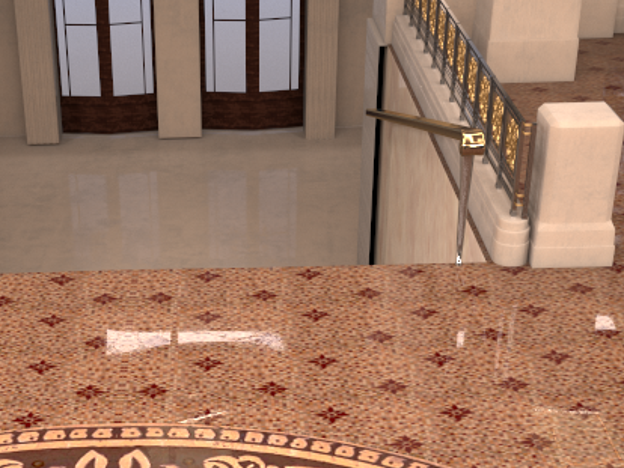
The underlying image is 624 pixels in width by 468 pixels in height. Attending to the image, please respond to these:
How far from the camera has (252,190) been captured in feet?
58.1

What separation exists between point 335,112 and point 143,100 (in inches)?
109

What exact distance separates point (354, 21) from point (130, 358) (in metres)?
13.7

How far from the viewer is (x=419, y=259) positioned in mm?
10287

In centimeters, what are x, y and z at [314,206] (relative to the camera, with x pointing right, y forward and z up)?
(2, 1714, 32)

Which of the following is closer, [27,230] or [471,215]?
[471,215]

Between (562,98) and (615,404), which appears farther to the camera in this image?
(562,98)

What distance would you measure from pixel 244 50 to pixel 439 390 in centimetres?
1372

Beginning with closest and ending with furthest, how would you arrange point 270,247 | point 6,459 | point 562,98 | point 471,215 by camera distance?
point 6,459 → point 471,215 → point 562,98 → point 270,247

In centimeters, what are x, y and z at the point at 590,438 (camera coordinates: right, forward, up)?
(122, 592, -90)

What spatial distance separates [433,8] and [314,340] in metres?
4.56

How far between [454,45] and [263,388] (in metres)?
4.07

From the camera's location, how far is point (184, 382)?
635 centimetres

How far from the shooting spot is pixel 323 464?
18.7ft

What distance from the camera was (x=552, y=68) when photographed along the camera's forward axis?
1114 centimetres

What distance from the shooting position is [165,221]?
16.7m

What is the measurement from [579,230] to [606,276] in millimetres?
290

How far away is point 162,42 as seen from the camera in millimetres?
19129

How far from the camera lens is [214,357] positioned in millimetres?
6611

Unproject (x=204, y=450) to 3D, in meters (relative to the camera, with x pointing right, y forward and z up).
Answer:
(-0.47, 5.78, -0.94)

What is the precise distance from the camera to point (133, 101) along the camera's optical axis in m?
19.7

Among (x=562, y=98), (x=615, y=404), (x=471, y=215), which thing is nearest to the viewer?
(x=615, y=404)

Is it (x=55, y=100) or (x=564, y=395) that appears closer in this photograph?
(x=564, y=395)
